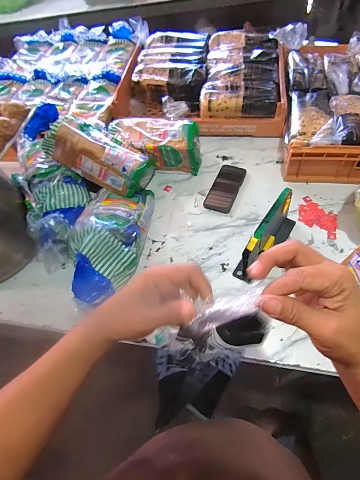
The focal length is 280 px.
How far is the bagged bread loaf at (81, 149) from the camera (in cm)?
76.3
